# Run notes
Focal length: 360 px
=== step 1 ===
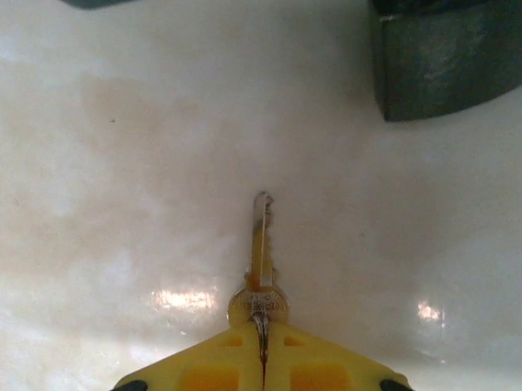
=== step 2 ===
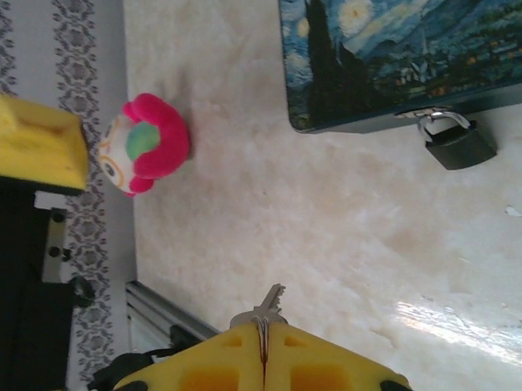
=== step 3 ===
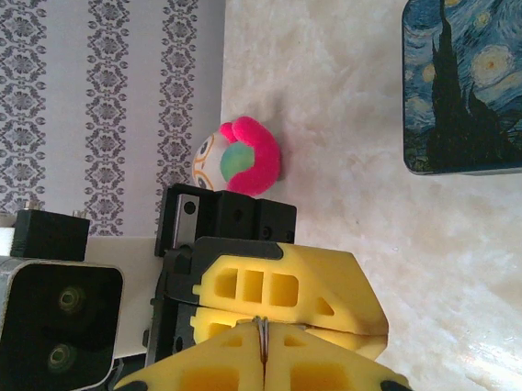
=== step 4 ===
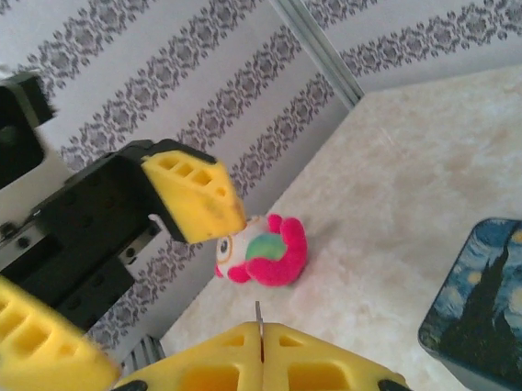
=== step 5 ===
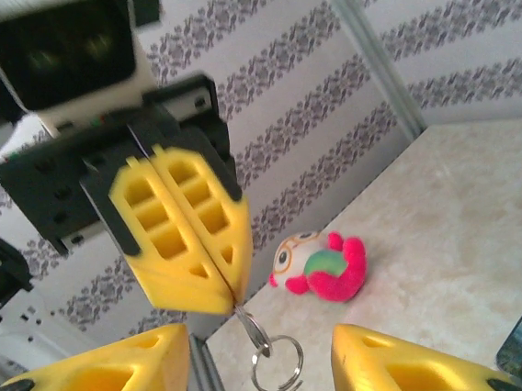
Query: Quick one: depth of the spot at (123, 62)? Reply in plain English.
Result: The range from the camera to the spot at (123, 62) is 13 centimeters.
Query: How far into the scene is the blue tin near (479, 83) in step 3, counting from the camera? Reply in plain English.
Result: The depth of the blue tin near (479, 83) in step 3 is 22 centimeters.
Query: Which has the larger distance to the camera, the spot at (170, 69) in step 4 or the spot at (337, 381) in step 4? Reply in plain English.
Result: As for the spot at (170, 69) in step 4 and the spot at (337, 381) in step 4, the farther away is the spot at (170, 69) in step 4.
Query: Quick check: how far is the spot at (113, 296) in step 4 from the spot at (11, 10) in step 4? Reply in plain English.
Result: A string stretched from the spot at (113, 296) in step 4 to the spot at (11, 10) in step 4 would measure 63 centimeters.
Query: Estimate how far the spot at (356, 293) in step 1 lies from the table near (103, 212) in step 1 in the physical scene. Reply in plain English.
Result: The distance separating the table near (103, 212) in step 1 and the spot at (356, 293) in step 1 is roughly 7 centimeters.
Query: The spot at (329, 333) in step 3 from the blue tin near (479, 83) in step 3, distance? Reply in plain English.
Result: The estimated distance from the blue tin near (479, 83) in step 3 to the spot at (329, 333) in step 3 is 19 centimeters.
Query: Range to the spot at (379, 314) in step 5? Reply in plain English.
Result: Along the camera's viewing axis, the spot at (379, 314) in step 5 is 50 centimeters out.
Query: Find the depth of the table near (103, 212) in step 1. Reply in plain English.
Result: The table near (103, 212) in step 1 sits 10 centimeters from the camera.
